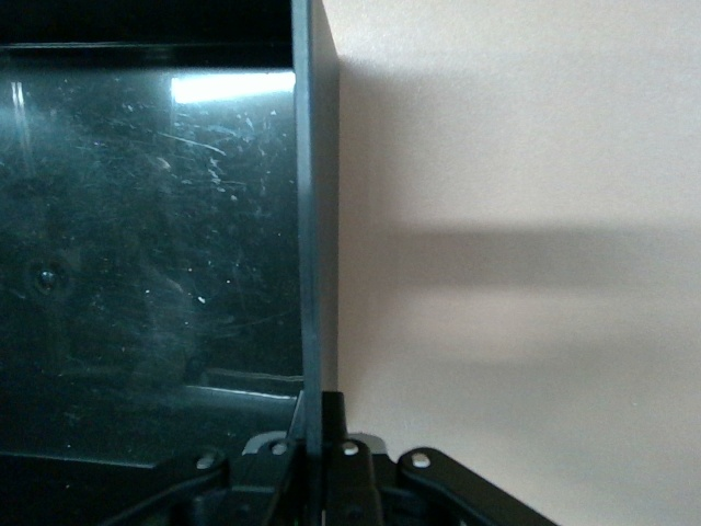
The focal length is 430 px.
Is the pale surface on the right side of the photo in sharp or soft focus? Soft
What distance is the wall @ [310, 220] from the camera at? roughly 10.4 cm
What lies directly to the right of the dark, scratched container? A plain pale surface
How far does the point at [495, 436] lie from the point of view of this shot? roughly 23.0 cm
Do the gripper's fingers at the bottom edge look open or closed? Closed, or nearly so
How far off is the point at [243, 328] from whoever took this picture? roughly 22.5 cm
